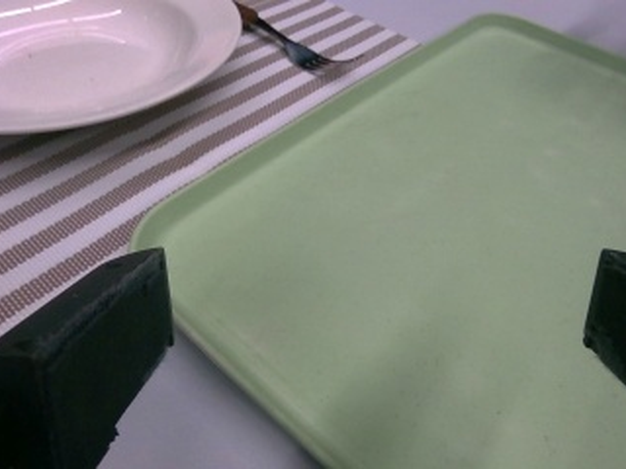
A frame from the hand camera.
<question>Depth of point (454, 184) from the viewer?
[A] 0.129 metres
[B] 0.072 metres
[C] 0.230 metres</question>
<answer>[C] 0.230 metres</answer>
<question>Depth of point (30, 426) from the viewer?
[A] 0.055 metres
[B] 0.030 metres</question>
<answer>[A] 0.055 metres</answer>
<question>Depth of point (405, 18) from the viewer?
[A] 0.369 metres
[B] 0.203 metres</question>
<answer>[A] 0.369 metres</answer>
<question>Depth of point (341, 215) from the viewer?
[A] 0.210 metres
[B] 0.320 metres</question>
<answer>[A] 0.210 metres</answer>
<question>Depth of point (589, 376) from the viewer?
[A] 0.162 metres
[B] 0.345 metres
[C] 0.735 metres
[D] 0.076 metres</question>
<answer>[A] 0.162 metres</answer>
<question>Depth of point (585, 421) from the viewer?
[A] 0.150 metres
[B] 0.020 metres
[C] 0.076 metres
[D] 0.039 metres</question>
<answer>[A] 0.150 metres</answer>
